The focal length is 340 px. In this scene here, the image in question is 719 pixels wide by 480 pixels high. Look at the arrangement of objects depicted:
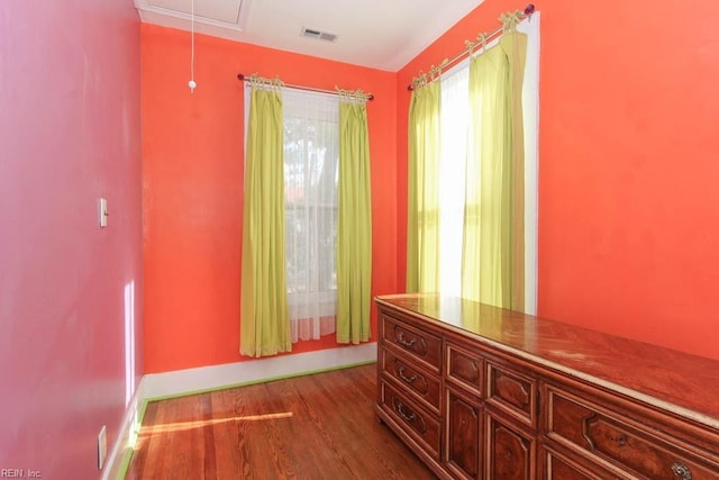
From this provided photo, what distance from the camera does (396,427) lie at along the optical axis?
203 centimetres

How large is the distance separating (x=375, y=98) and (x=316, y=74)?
610 mm

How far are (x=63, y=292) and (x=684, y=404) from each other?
5.80 feet

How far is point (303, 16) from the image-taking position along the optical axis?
252 centimetres

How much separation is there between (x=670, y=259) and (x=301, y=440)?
2.07 m

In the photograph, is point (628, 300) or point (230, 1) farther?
point (230, 1)

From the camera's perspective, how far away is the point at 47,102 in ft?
3.23

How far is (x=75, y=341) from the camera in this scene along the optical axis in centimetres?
118

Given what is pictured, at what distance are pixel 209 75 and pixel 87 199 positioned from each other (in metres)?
1.83

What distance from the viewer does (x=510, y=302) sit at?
1.96 metres

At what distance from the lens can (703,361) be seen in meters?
1.14

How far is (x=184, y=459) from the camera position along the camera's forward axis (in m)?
1.90

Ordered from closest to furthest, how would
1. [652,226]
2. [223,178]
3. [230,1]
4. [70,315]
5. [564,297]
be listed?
[70,315] < [652,226] < [564,297] < [230,1] < [223,178]

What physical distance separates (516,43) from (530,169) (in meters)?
0.70

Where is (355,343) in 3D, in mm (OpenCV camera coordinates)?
(-35, 929, 3100)

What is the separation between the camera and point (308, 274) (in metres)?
3.01

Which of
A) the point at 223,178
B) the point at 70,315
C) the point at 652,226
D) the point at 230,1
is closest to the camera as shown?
the point at 70,315

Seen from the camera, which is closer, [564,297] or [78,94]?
[78,94]

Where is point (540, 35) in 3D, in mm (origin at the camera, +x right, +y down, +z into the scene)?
(987, -1112, 1876)

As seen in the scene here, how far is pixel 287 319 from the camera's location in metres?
2.88

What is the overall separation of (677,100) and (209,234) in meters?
2.88

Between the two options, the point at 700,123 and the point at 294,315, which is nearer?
the point at 700,123

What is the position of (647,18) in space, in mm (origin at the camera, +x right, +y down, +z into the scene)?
(1192, -916, 1427)
